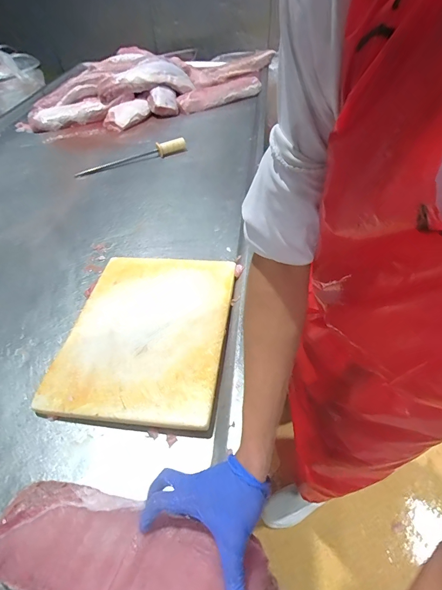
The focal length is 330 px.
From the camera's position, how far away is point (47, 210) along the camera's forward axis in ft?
3.334

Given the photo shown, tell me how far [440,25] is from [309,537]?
1.378 metres

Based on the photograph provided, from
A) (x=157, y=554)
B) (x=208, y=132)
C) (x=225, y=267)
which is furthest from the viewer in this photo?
(x=208, y=132)

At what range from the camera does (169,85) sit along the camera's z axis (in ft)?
5.140

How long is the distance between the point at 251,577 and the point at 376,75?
1.556 ft

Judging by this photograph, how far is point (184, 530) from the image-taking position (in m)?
0.394

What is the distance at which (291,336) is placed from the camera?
1.272ft

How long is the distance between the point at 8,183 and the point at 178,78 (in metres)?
0.959

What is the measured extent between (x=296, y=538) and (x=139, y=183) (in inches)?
51.72

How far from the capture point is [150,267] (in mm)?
771

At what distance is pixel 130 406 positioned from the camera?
0.528m

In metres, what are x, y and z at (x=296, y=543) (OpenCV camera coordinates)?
(0.256, 0.839, 1.110)

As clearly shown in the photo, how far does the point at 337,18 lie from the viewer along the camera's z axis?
0.192m

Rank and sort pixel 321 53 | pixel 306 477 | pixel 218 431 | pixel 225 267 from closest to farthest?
pixel 321 53, pixel 218 431, pixel 225 267, pixel 306 477

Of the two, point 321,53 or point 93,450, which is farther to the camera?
point 93,450

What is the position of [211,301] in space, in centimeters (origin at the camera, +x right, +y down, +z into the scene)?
(-2.0, 1.3, 67.6)

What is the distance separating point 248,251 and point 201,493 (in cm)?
53.0

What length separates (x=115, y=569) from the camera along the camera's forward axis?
0.374 m

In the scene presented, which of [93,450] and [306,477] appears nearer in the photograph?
[93,450]

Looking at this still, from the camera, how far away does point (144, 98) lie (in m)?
1.523

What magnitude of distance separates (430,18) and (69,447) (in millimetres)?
624

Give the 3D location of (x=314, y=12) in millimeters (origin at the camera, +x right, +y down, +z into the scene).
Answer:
(57, -172, 200)

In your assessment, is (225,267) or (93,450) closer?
(93,450)
